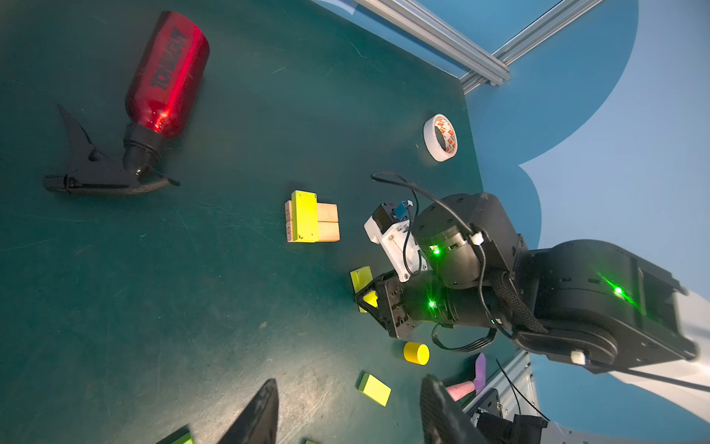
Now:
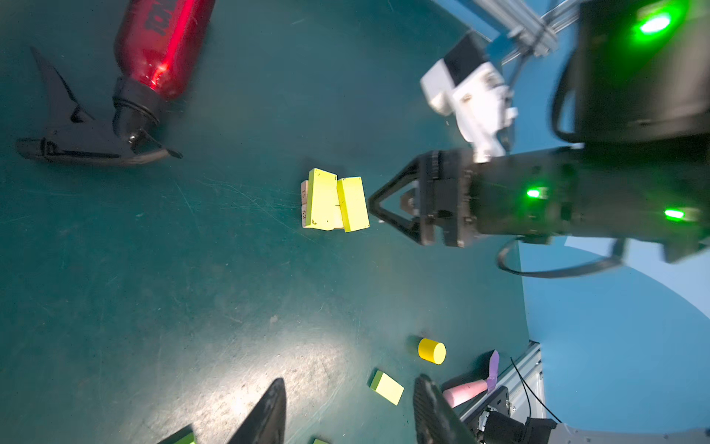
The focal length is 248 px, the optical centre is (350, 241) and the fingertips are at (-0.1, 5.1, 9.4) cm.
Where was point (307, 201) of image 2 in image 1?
[291, 218]
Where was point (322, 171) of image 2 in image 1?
[303, 192]
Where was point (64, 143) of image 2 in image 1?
[82, 177]
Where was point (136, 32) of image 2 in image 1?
[143, 89]
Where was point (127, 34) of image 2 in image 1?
[136, 91]
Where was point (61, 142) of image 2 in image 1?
[80, 177]
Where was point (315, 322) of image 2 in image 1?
[302, 327]
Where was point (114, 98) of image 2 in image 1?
[124, 140]
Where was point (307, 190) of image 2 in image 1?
[291, 209]
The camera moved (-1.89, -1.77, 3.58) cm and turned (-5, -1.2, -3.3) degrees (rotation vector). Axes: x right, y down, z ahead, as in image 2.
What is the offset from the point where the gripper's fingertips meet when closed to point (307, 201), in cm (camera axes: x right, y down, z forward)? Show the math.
Same point in image 1: (291, 218)
Lens distortion: small
Without the rotation = (291, 218) rotated by (5, 1.2, 3.3) degrees = (298, 193)
Parallax in x = 298 - 307 = -9 px, too small to triangulate
Depth ≈ 28.5 cm
Right of the camera ≈ -4.9 cm
Down from the camera ≈ -4.4 cm
From the fingertips = (right, down, depth) - fingertips = (-4.9, -4.4, 28.5) - (-0.1, 5.1, 9.4) = (-4.8, -9.5, 19.1) cm
Between the fingers? no
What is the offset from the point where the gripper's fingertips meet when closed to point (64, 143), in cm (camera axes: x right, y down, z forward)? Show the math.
Same point in image 1: (82, 177)
Lens distortion: small
Without the rotation = (82, 177) rotated by (5, 1.2, 3.3) degrees = (90, 140)
Parallax in x = 90 - 64 = 26 px
Pixels from centre = 90 - 350 = -260 px
Depth = (focal length × move right - pixels from centre × move ahead) / parallax = (248 × (-1.89) - (-260) × 3.58) / 26 = (-468.72 - (-930.8)) / 26 = 462.08 / 26 = 17.8 cm
Right of the camera ≈ -20.5 cm
Down from the camera ≈ -6.8 cm
From the fingertips = (right, down, depth) - fingertips = (-20.5, -6.8, 17.8) - (-0.1, 5.1, 9.4) = (-20.4, -11.9, 8.4) cm
Between the fingers? no
